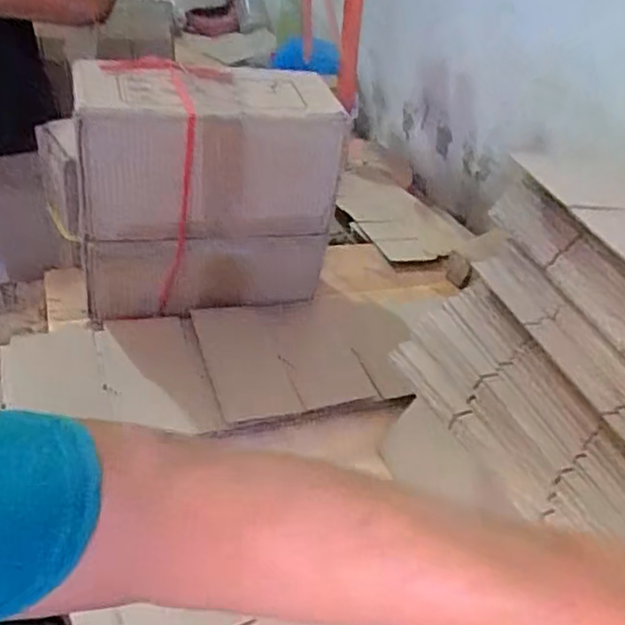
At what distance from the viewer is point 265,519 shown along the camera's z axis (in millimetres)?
260

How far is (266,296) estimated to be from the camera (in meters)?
0.784

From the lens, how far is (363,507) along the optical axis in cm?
26.2

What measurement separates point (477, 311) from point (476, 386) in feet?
0.279

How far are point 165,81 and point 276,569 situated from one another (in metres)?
0.535

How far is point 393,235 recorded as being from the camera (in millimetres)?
1084

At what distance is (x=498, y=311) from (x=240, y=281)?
318mm

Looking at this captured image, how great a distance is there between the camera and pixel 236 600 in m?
0.267

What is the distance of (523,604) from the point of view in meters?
0.236

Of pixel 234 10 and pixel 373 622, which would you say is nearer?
pixel 373 622

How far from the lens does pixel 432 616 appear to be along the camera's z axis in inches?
9.63

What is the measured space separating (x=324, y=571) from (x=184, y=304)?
1.783ft

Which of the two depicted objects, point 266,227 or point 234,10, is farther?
point 234,10

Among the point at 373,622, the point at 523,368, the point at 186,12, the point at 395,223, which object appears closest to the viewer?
the point at 373,622

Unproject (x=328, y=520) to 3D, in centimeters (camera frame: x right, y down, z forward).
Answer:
(0.7, 8.3, 25.9)

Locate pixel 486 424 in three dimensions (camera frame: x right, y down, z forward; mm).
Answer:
(139, 90, 519)

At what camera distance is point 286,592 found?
0.854 feet

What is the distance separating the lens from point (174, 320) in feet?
2.475

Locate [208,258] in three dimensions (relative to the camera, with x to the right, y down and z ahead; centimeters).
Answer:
(-11.8, -6.1, 73.8)

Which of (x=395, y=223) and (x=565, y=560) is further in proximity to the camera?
(x=395, y=223)

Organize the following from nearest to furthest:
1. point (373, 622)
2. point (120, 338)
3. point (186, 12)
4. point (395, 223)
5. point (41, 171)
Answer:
point (373, 622)
point (120, 338)
point (41, 171)
point (395, 223)
point (186, 12)

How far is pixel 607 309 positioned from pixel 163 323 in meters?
0.484

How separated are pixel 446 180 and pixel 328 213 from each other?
0.579m
